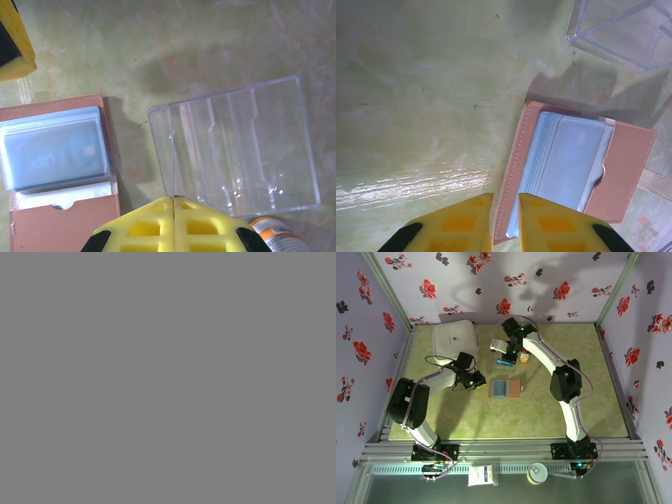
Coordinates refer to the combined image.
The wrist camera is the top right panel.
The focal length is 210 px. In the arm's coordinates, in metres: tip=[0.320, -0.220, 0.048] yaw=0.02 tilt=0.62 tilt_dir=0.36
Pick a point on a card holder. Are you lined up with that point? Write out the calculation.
Card holder: pixel (572, 168)
Where the gripper would land, going straight down: (473, 160)
Gap right in the image: about 0.075 m
Gap up in the image: about -0.021 m
Image right, in the arm's axes = (cos(yaw), sin(yaw)) = (cos(0.02), sin(0.02)) = (1.000, 0.020)
Image up, in the arm's axes = (-sin(yaw), cos(yaw)) = (-0.020, 1.000)
Move = gap right * image right + gap up * image up = 0.075 * (1.000, 0.020) + (-0.021) * (-0.020, 1.000) = (0.075, -0.019) m
Goal = tip + move = (0.320, -0.220) + (0.075, -0.019) = (0.395, -0.239) m
Length of the move = sqrt(0.075^2 + (-0.019)^2) = 0.077 m
Lined up (within 0.02 m)? 0.077 >= 0.02, so no
